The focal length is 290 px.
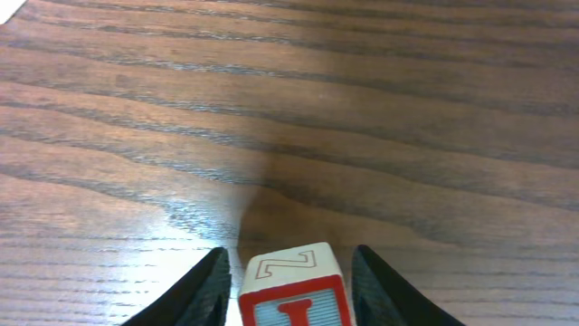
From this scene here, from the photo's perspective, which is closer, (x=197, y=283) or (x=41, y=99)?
(x=197, y=283)

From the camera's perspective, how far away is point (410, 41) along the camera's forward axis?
0.357 ft

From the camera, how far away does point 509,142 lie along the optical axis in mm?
109

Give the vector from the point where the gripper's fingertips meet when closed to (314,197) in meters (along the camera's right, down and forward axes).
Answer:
(0.010, -0.021, 0.015)

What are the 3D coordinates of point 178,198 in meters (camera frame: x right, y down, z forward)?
(-0.041, 0.014, 0.110)

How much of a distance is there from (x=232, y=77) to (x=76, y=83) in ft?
0.19

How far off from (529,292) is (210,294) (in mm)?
117

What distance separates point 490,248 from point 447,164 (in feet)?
0.12

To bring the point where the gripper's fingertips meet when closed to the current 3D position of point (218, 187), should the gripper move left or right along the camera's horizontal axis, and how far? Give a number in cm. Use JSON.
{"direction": "left", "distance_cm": 2.5}

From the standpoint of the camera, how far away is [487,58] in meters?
0.11

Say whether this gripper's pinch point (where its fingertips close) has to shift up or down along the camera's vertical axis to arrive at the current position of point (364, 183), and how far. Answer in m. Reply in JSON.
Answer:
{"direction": "up", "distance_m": 0.027}

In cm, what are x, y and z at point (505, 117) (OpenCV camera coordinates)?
(8.2, -1.7, 10.9)

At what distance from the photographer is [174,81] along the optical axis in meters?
0.11

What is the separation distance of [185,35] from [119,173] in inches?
2.26

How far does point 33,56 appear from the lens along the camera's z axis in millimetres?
110

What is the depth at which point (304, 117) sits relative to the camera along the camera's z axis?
10.9 centimetres

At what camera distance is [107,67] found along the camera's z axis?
0.11 meters

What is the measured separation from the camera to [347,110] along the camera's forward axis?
10.9 centimetres

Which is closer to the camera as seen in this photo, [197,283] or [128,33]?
[197,283]

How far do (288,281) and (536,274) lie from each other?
0.326ft

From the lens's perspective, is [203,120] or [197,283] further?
[203,120]

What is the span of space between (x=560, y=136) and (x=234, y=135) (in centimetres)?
12.1

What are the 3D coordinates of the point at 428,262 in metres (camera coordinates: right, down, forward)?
(0.053, 0.038, 0.109)

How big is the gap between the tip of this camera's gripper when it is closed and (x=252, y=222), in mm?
23

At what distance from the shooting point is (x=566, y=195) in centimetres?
10.9
